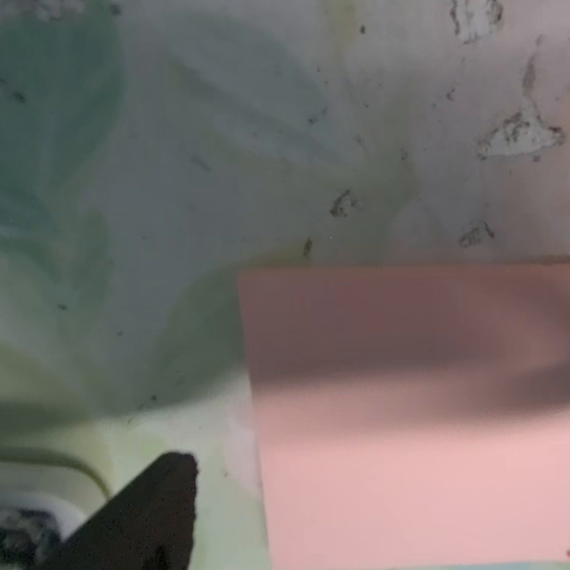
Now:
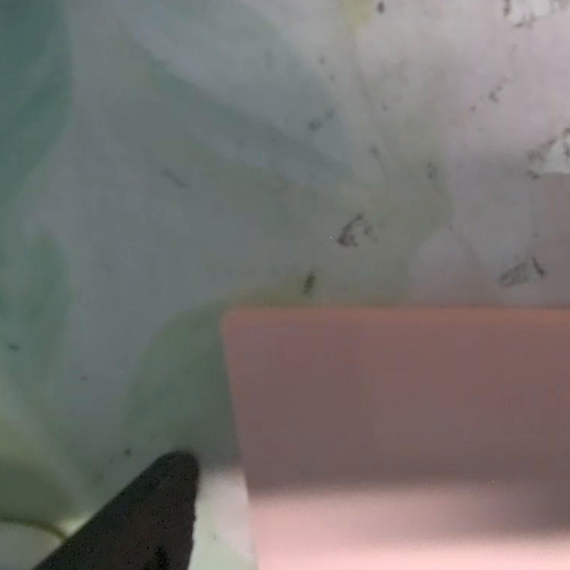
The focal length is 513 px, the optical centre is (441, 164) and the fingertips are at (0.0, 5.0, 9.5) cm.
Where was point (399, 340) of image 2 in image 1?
[380, 292]
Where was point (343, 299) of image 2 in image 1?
[335, 259]
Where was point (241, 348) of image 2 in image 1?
[252, 302]
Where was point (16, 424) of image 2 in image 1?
[60, 375]
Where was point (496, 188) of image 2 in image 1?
[453, 167]
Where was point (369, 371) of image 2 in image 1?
[356, 319]
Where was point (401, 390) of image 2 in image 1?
[382, 334]
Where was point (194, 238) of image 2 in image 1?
[216, 211]
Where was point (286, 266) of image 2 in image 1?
[289, 233]
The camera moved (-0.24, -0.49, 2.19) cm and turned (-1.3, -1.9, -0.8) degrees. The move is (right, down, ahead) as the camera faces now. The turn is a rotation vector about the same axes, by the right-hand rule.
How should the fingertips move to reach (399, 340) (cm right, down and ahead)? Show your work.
In image 1: (380, 292)
Lens distortion: small
Without the rotation = (380, 292) rotated by (1.3, 1.9, 0.8) degrees = (396, 279)
Disparity in y = 279 − 340 = -61 px
Pixels from centre = 279 − 164 = 115 px
Depth = (focal length × move down − pixels from centre × move ahead) / disparity = (513 × (-0.49) − 115 × 2.19) / (-61) = (-251.37 − 251.85) / (-61) = -503.22 / (-61) = 8.2 cm
Right of the camera ≈ -0.7 cm
Down from the camera ≈ 2.6 cm
Offset = (right, down, depth) − fingertips = (-0.7, 2.6, 8.2) − (0.0, 5.0, 9.5) = (-0.7, -2.4, -1.3) cm
Between the fingers? no
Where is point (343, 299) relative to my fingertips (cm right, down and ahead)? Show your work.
In image 1: (335, 259)
Lens distortion: small
Without the rotation = (335, 259) rotated by (1.3, 1.9, 0.8) degrees = (352, 245)
Disparity in y = 245 − 299 = -54 px
Pixels from centre = 245 − 164 = 81 px
Depth = (focal length × move down − pixels from centre × move ahead) / disparity = (513 × (-0.49) − 81 × 2.19) / (-54) = (-251.37 − 177.39) / (-54) = -428.76 / (-54) = 7.9 cm
Right of the camera ≈ -1.5 cm
Down from the camera ≈ 1.9 cm
Offset = (right, down, depth) − fingertips = (-1.5, 1.9, 7.9) − (0.0, 5.0, 9.5) = (-1.5, -3.1, -1.6) cm
Between the fingers? no
